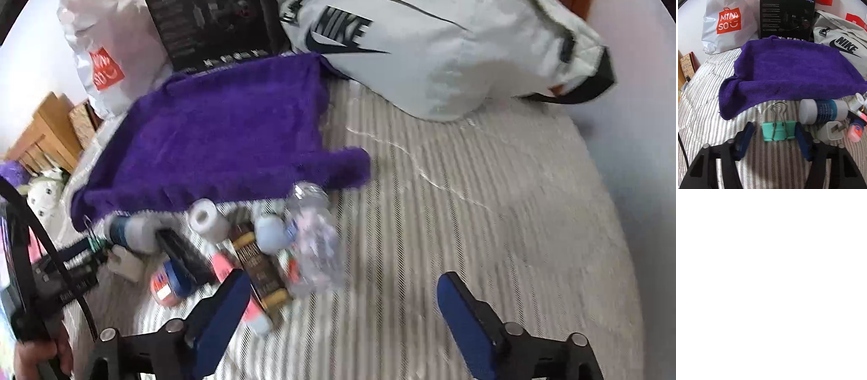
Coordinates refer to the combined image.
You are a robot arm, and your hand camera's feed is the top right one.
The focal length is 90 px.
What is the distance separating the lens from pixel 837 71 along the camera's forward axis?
207mm

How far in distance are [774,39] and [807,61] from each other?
0.13m

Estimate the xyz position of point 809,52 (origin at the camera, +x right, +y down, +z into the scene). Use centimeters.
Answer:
(12.7, -14.6, 26.2)

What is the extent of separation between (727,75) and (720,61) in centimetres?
9.4

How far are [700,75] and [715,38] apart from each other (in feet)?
0.47

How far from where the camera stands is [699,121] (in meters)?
0.12

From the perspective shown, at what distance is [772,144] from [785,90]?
0.08m

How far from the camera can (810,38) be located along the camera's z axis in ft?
1.12

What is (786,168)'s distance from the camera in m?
0.08

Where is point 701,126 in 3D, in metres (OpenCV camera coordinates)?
(-0.125, 0.054, 0.113)

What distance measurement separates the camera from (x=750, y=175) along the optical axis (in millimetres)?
75

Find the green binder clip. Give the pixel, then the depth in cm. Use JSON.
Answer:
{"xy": [779, 133], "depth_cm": 10.4}

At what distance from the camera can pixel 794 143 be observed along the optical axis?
104 mm

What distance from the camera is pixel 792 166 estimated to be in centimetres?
8.3

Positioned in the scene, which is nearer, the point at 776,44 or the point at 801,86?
the point at 801,86

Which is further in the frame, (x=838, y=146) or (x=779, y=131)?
(x=779, y=131)

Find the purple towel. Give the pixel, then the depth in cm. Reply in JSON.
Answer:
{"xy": [789, 69], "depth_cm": 19.4}

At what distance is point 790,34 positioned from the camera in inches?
12.06

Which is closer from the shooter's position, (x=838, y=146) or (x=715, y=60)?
(x=838, y=146)
